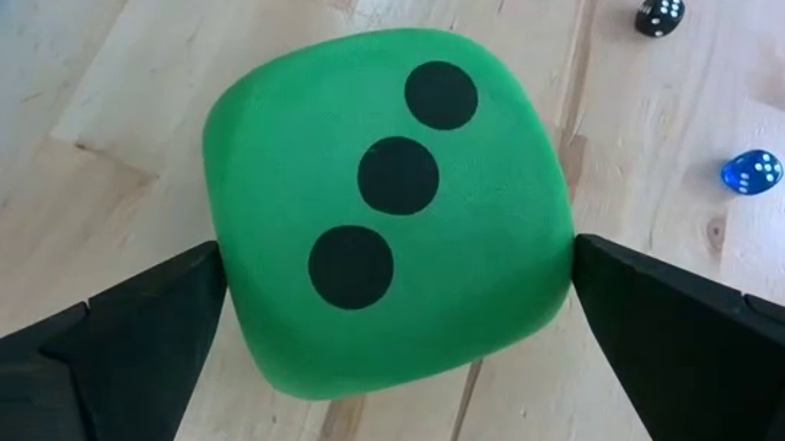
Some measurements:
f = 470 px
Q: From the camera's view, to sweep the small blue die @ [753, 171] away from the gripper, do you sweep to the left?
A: no
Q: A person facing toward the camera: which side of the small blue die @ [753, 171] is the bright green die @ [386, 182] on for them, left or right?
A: right
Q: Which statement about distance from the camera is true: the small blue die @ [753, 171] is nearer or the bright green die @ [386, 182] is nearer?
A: the bright green die is nearer
